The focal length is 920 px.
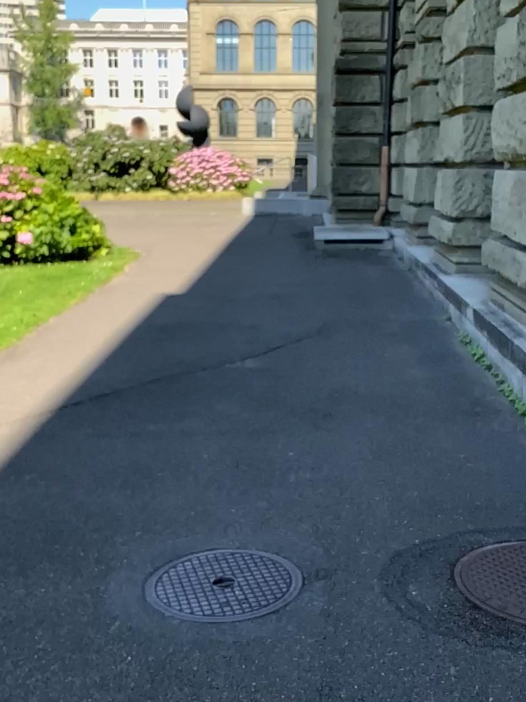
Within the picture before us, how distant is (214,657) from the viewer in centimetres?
275

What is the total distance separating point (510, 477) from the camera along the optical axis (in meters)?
4.09

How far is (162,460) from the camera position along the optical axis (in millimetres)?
4387

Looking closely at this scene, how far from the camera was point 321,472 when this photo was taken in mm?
4186

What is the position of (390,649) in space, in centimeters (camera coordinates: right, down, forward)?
(38, 88, 275)

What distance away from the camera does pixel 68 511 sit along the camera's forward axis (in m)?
3.83

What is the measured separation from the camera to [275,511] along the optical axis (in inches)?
150

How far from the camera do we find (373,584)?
3157mm

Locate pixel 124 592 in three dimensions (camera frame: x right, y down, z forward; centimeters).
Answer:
(-46, 81, 315)

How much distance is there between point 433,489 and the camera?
3.97 meters

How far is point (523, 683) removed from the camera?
257cm
